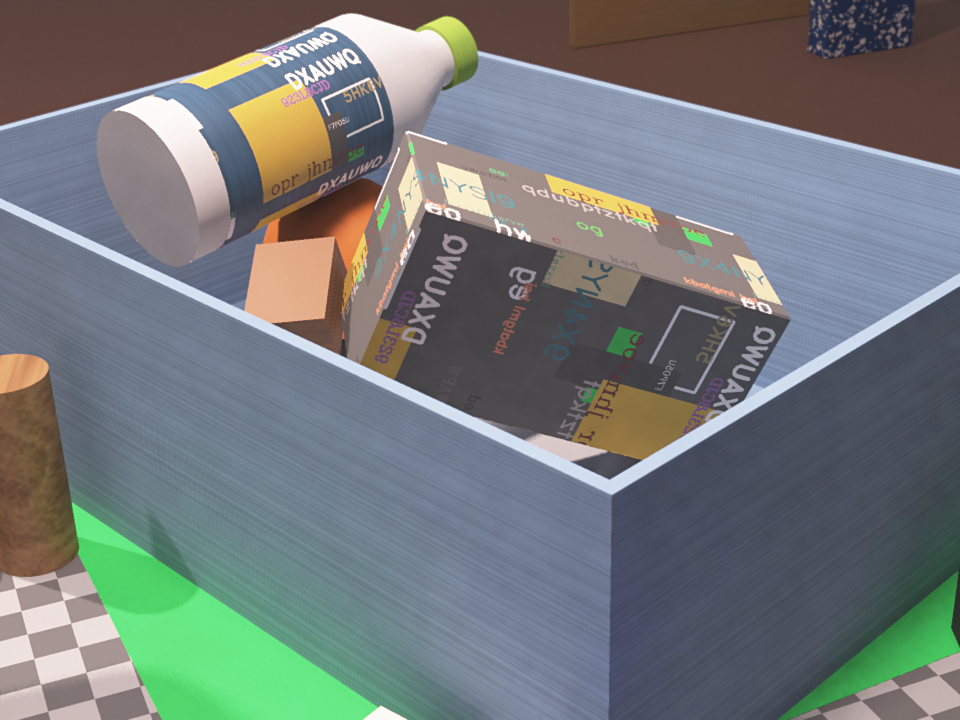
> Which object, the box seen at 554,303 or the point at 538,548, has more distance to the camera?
the box seen at 554,303
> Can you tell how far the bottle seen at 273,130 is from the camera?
0.597 m
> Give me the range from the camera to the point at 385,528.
0.453 m
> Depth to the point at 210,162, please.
0.580 m
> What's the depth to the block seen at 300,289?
0.557 m
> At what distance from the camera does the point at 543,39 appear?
3.515 m
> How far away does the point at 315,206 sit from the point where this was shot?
0.655 m
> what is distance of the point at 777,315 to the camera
0.543 m
